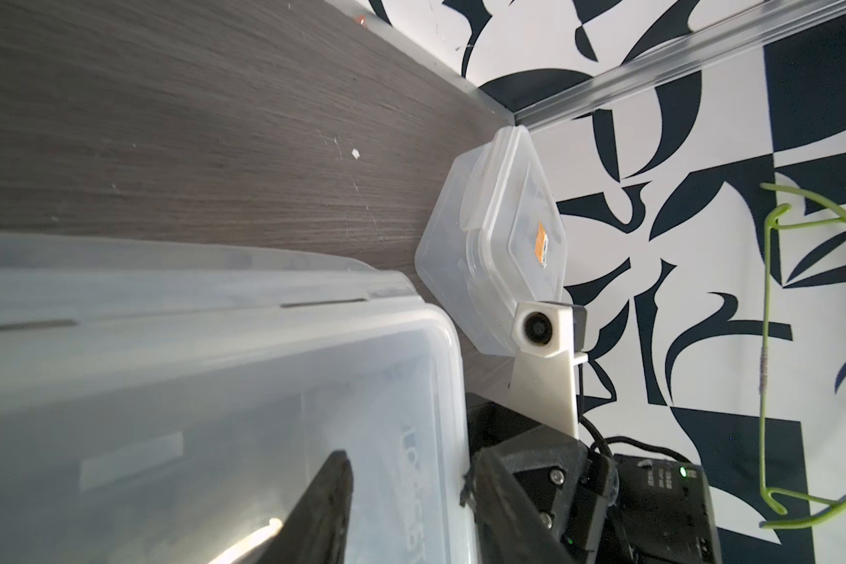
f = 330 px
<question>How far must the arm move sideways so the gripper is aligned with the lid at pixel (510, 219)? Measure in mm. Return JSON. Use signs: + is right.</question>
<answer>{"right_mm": 88}</answer>
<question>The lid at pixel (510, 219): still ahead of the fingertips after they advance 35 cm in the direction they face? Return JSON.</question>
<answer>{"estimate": false}</answer>
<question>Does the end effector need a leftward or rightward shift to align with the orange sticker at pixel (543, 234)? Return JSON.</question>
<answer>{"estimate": "right"}</answer>
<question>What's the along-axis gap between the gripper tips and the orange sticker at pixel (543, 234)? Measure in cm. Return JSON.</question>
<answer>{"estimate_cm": 25.4}</answer>
